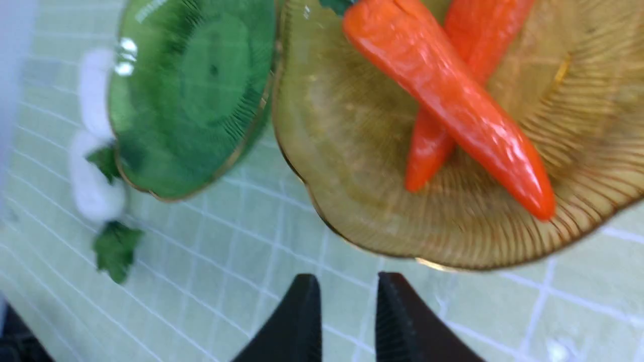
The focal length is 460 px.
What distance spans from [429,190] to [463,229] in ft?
0.116

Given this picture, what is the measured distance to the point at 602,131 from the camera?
0.690 ft

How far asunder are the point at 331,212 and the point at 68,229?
0.486 m

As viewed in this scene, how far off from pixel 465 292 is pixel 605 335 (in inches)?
2.74

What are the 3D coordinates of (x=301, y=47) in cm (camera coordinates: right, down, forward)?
(-2.1, -9.6, 30.9)

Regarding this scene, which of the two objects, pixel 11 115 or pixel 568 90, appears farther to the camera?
pixel 11 115

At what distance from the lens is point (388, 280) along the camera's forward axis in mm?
108

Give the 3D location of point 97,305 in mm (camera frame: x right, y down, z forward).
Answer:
(-280, 139, 547)

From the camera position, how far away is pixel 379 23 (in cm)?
22.4

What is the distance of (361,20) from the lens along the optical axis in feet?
0.763

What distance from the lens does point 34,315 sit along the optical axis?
2.232ft

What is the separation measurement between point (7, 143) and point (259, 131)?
0.672 metres

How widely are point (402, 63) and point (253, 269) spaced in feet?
0.731

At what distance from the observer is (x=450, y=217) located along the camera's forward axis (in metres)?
0.252

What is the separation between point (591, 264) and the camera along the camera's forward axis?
0.221 meters

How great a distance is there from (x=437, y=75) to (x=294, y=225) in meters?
0.174

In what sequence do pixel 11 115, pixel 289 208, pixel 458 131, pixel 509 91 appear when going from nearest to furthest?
1. pixel 458 131
2. pixel 509 91
3. pixel 289 208
4. pixel 11 115

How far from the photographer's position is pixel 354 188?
0.945 feet

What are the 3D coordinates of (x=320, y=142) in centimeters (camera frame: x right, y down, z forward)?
(-0.7, -3.1, 30.6)

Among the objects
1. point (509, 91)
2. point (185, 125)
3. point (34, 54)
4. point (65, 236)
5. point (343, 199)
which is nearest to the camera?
point (509, 91)

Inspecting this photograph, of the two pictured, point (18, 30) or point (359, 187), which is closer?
point (359, 187)

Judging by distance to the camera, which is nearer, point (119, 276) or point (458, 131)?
point (458, 131)

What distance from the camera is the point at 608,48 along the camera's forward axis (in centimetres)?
21.7
